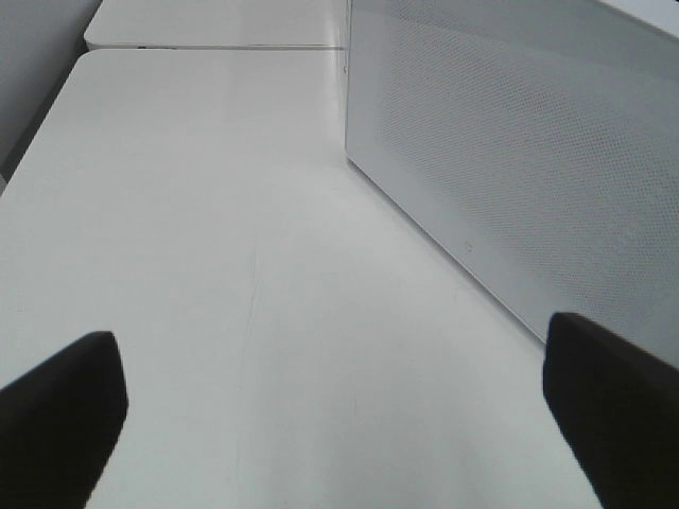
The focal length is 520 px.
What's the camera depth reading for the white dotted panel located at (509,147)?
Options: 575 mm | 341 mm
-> 341 mm
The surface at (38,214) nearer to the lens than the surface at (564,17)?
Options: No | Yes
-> No
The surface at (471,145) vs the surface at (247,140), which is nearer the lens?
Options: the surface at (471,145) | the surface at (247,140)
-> the surface at (471,145)
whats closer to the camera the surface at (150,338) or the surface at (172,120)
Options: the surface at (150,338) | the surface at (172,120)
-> the surface at (150,338)
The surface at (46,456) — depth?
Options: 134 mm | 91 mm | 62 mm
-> 91 mm
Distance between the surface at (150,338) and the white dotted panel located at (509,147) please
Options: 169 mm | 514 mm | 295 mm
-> 295 mm
